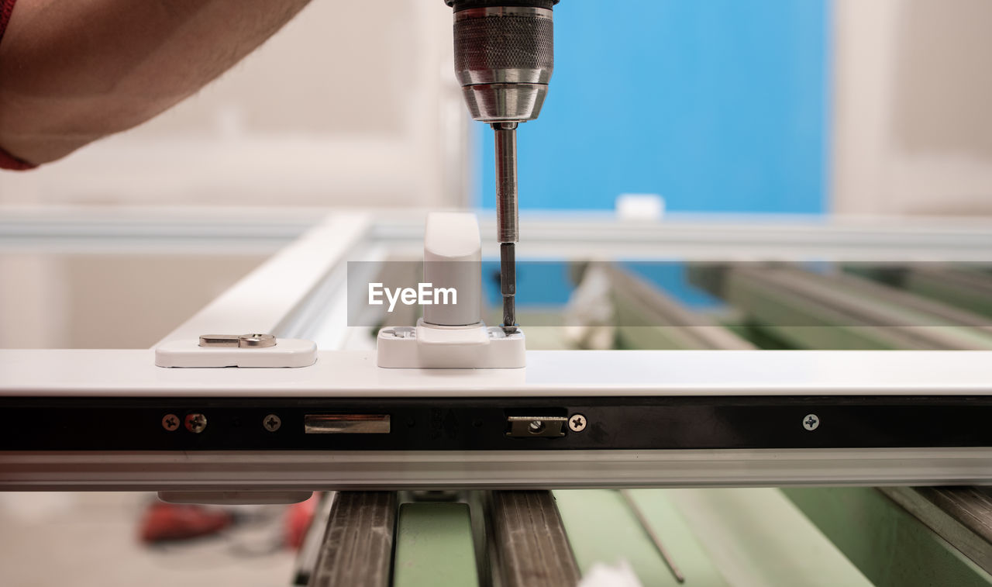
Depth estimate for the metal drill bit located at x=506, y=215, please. 18.9 inches.
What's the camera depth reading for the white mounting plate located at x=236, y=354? Estimated at 19.1 inches.
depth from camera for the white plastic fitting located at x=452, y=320 The depth is 19.2 inches.
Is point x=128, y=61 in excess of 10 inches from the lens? Yes.
